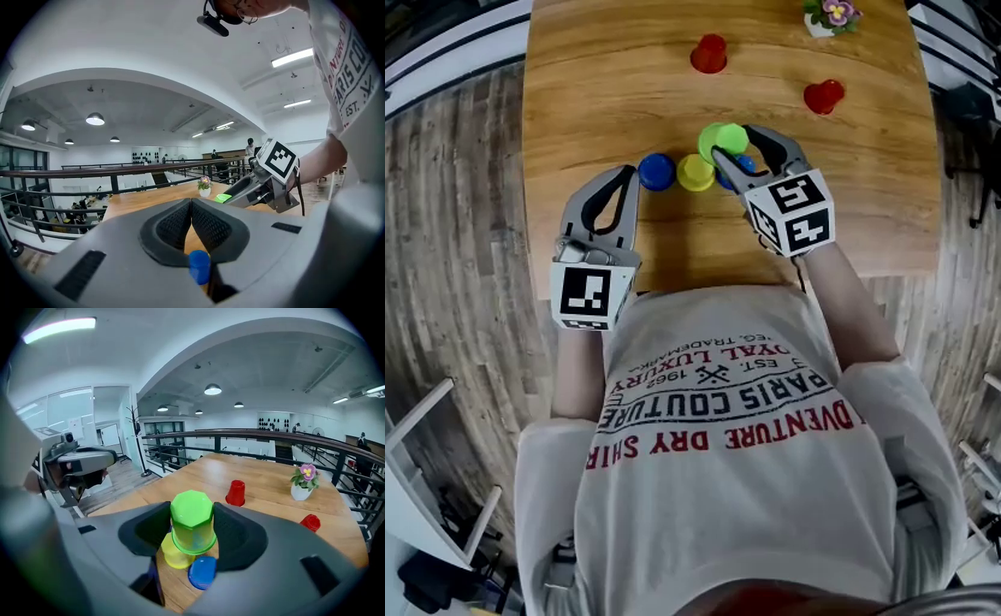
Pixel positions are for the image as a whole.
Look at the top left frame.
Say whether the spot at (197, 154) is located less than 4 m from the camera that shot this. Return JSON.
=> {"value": false}
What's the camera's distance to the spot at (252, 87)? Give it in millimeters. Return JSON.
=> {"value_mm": 2351}
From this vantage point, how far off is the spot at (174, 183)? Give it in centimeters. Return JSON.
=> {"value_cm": 103.1}
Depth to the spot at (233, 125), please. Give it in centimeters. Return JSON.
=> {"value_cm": 487.4}
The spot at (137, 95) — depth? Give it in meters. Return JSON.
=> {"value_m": 2.514}
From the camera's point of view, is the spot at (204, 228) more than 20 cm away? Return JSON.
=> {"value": false}
